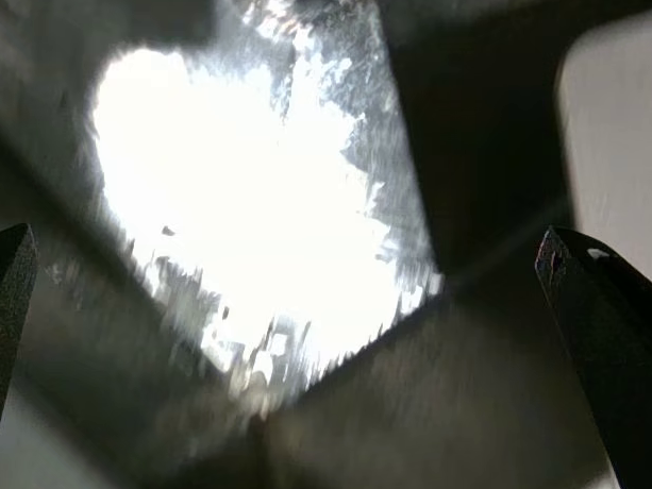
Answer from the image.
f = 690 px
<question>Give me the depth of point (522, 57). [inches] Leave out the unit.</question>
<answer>20.0</answer>
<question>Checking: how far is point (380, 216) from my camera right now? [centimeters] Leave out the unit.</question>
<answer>51.0</answer>
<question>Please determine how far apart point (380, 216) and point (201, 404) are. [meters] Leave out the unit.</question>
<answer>0.192</answer>
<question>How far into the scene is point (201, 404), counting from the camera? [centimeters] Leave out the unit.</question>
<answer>50.8</answer>
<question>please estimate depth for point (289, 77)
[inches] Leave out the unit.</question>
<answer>18.7</answer>
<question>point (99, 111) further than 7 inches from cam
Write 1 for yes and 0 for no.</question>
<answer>1</answer>
